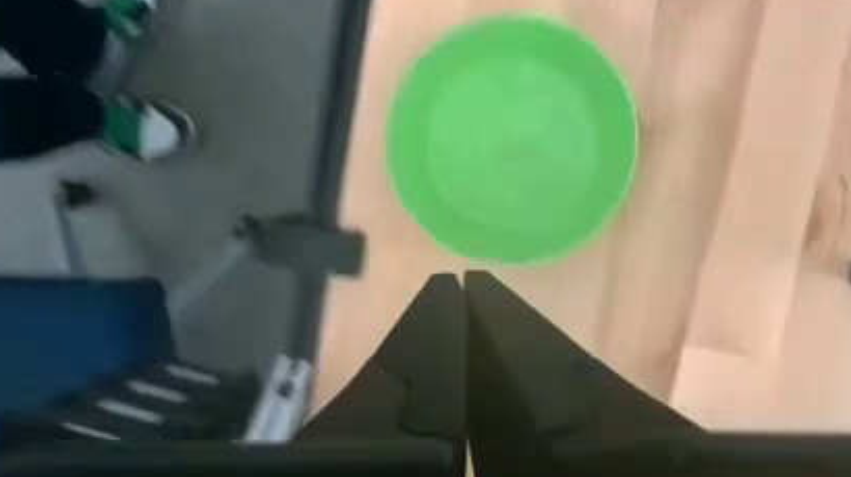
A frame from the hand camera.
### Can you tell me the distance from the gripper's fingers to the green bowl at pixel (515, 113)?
0.265 meters

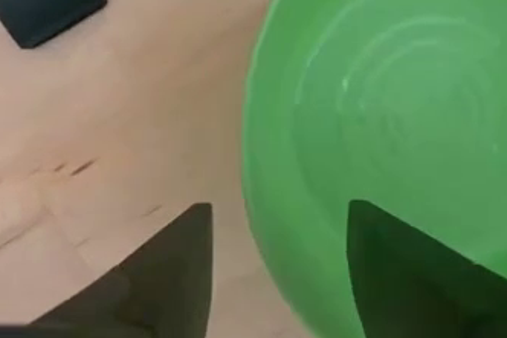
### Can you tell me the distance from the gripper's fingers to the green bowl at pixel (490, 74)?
0.078 meters

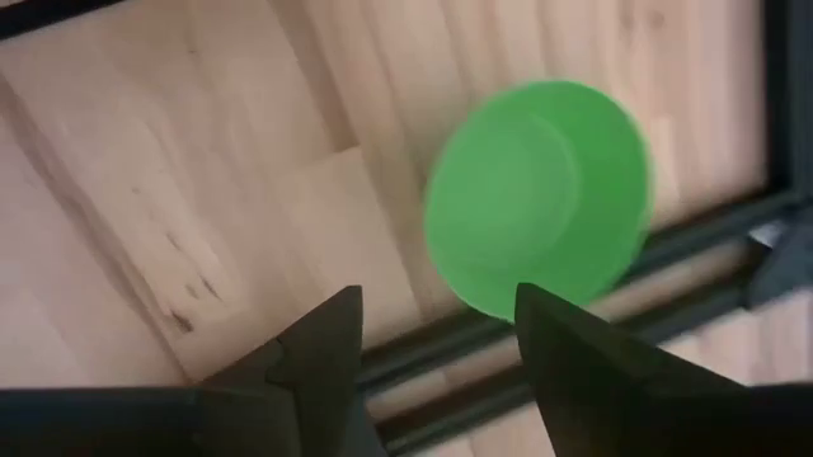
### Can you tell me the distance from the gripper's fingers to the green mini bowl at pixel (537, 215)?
0.160 meters

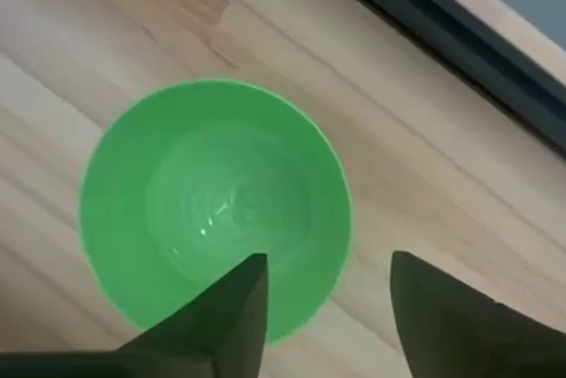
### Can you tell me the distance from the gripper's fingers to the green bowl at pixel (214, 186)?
0.116 meters

